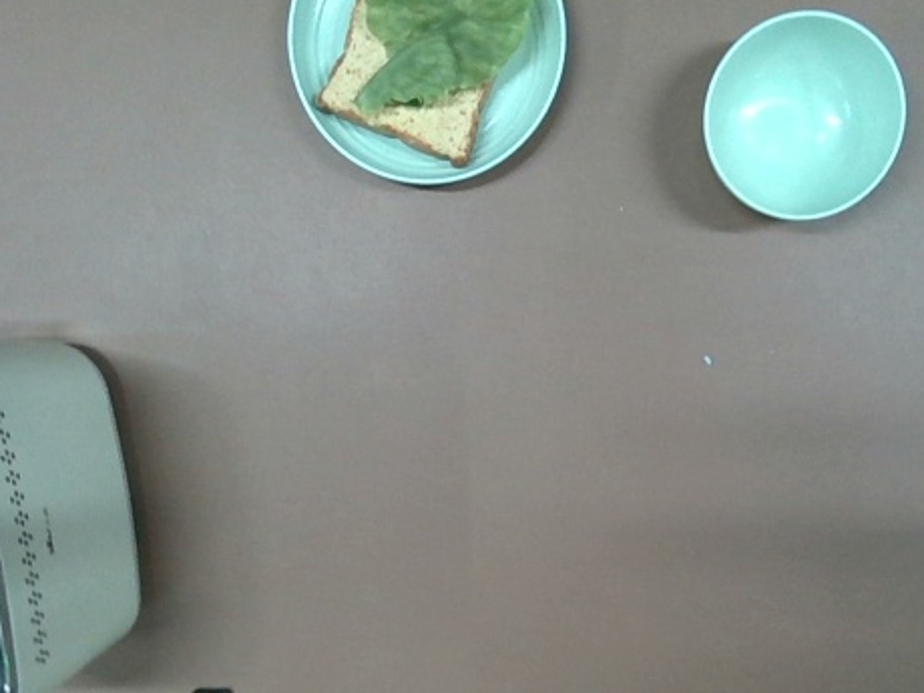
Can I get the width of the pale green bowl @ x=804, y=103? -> ~13.2 cm
